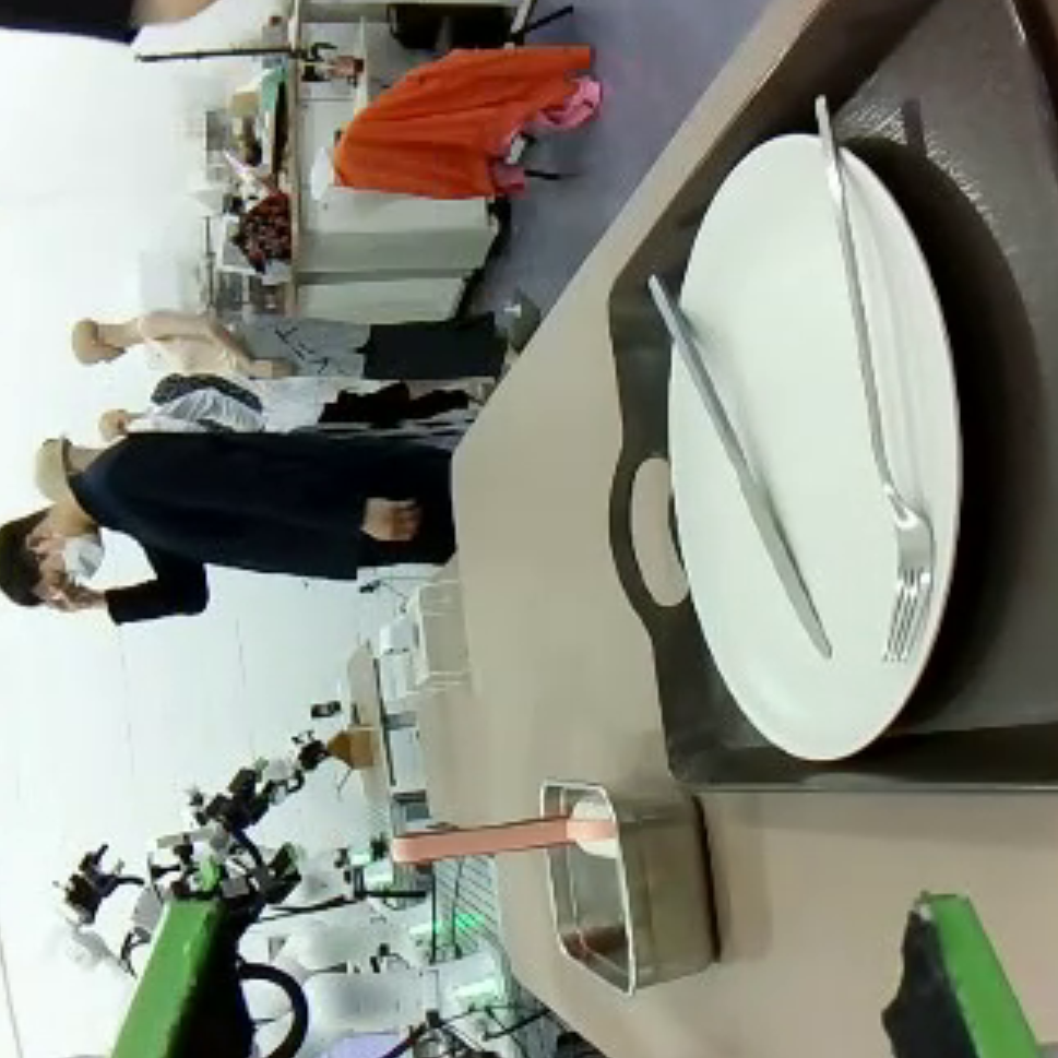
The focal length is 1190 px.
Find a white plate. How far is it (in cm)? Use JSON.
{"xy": [768, 299], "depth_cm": 51.0}
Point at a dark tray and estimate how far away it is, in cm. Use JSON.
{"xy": [1043, 689], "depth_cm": 37.4}
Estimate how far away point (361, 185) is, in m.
3.191
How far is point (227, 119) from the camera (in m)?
4.027
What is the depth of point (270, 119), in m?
3.778
